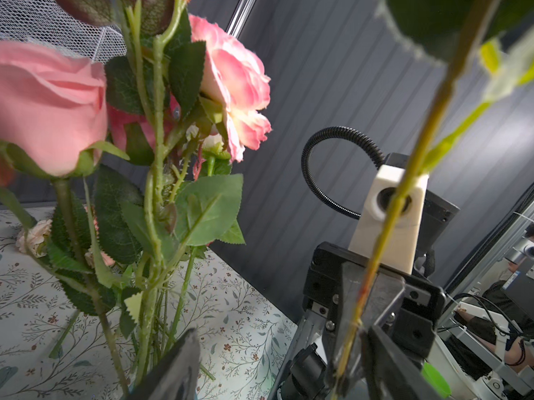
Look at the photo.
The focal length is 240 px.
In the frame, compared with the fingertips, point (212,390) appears lower.
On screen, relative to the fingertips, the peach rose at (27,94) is higher.
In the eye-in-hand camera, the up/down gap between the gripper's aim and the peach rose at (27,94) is 3 inches up.
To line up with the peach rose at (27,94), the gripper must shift left.
